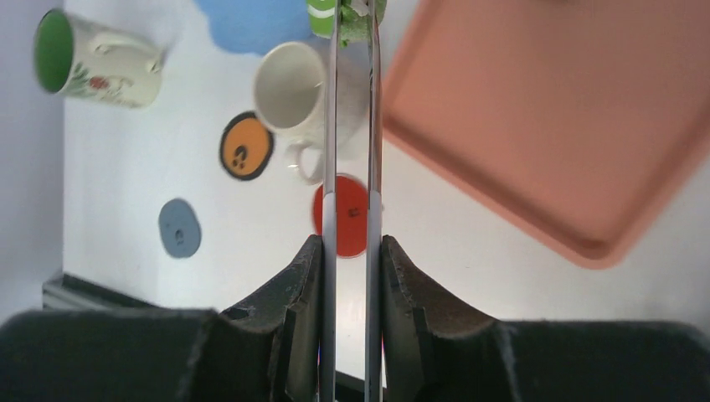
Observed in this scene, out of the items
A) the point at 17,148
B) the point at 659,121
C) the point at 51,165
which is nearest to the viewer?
the point at 659,121

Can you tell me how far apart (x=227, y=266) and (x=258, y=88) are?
0.247 meters

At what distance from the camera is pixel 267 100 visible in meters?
0.329

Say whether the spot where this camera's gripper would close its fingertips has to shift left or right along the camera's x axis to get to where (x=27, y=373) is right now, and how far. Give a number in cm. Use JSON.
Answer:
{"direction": "left", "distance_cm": 2.7}

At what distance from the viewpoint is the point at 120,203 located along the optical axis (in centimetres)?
57.3

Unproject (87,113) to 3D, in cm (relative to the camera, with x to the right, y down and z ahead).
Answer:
(-46.3, -15.0, 61.1)

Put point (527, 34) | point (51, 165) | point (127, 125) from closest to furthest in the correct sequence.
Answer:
point (527, 34) < point (127, 125) < point (51, 165)

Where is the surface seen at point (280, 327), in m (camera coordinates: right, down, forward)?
(-0.012, 0.019, 0.055)

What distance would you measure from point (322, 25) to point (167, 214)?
0.410m

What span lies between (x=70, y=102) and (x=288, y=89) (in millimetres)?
534

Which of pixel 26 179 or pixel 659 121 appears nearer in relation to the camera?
pixel 659 121

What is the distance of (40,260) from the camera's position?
69.0 cm

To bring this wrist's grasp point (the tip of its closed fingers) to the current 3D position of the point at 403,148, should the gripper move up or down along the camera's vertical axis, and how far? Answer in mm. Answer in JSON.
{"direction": "up", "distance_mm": 62}

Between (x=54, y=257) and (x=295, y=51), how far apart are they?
0.720 m

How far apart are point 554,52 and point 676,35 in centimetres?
7.2

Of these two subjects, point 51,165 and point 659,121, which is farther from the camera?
point 51,165

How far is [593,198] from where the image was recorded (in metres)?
0.266

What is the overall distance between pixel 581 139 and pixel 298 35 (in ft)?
0.959

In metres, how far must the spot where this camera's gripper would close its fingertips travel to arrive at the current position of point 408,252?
0.210

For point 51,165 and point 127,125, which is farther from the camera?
point 51,165

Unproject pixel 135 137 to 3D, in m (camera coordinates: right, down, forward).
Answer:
(-0.342, -0.097, 0.550)

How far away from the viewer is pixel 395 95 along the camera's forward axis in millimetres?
328

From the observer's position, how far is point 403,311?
0.078 metres

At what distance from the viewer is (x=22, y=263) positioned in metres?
0.666

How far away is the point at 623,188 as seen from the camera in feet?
0.842

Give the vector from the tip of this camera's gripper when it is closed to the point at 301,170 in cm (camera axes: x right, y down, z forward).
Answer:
(-4.8, -4.4, 17.1)

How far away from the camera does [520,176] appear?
288 mm
